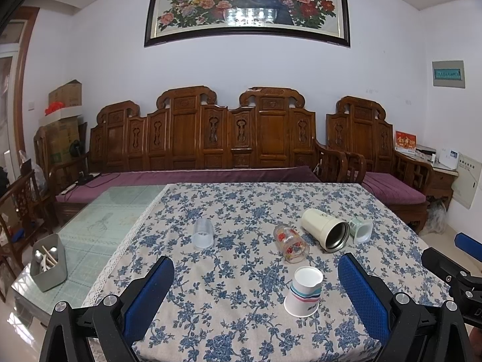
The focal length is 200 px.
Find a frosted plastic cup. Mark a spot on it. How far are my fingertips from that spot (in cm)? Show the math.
Where the fingertips would meet: at (256, 251), depth ≈ 13.1 cm
Frosted plastic cup: at (202, 233), depth ≈ 50.3 cm
Forward = object depth − fingertip depth = 50.3 − 13.1 = 37.2 cm
Right of the fingertips ≈ -13.8 cm
Down from the fingertips ≈ 5.4 cm
Straight-line distance = √(forward² + right² + down²) = √(37.2² + (-13.8)² + 5.4²) = 40.0 cm
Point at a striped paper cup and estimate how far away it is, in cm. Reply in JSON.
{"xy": [304, 291], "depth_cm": 31.7}
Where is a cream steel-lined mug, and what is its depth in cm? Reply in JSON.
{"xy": [324, 228], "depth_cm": 49.8}
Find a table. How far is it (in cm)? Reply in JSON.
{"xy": [224, 354], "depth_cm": 26.5}
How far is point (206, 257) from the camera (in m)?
0.496
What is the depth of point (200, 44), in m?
1.291
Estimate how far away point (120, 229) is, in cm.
58.3
